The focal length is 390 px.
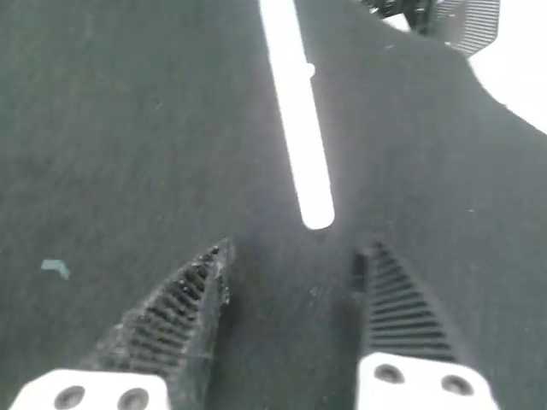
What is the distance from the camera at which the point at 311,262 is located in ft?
0.486

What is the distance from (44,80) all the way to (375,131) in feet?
0.419

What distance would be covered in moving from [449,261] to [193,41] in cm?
14.0

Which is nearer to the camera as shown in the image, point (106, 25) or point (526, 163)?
point (106, 25)

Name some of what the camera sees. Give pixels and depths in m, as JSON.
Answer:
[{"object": "white stick", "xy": [294, 111], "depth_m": 0.158}]

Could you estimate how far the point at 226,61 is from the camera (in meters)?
0.151

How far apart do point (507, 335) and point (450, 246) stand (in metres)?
0.048

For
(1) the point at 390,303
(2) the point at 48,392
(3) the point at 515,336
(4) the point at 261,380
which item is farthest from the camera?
(3) the point at 515,336

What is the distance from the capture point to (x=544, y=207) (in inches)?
7.80

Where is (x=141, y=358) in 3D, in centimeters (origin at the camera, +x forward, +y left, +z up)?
(8.4, 2.8, -3.4)

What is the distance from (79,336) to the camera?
11.8 centimetres

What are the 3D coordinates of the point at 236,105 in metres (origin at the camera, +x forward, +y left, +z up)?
(0.149, 0.013, 0.036)

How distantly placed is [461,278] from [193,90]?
0.138 metres

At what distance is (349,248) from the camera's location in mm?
155

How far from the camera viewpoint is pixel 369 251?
4.76 inches

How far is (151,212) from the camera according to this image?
0.131 metres

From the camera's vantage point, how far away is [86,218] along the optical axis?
4.90 inches

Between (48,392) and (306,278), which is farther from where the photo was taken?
(306,278)
